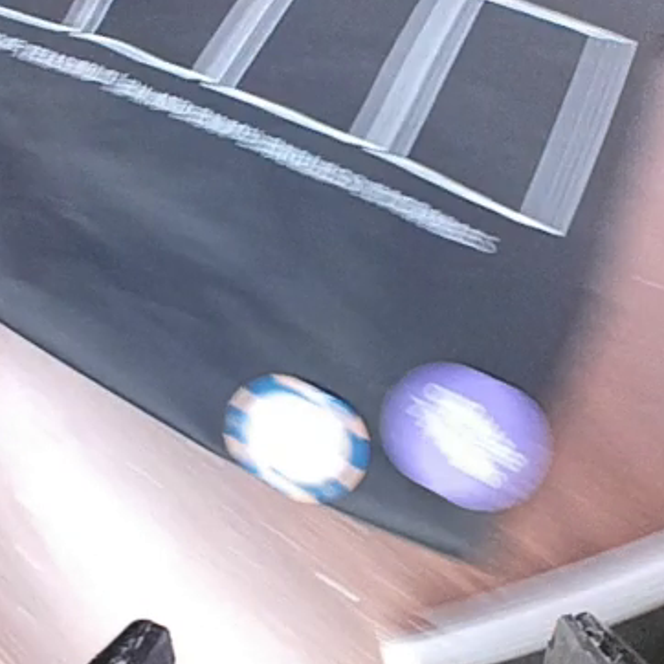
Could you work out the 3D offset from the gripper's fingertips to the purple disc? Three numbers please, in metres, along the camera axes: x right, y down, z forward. (0.039, -0.014, 0.129)
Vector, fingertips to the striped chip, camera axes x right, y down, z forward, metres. (-0.023, -0.012, 0.136)
